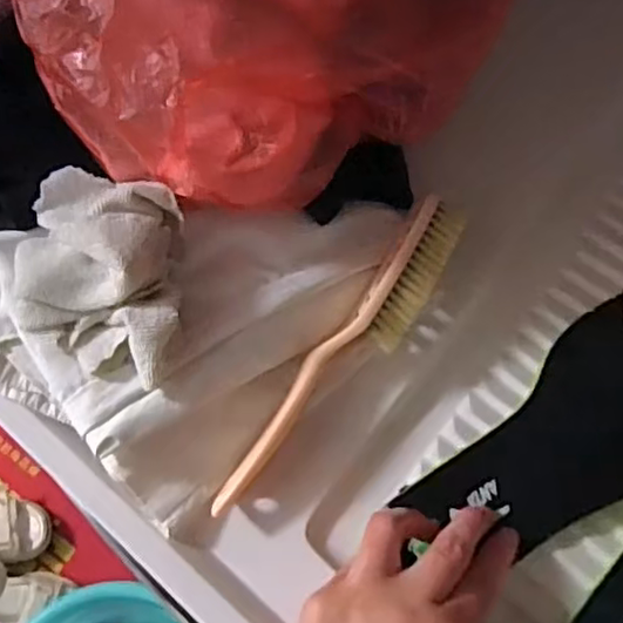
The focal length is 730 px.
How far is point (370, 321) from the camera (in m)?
0.41
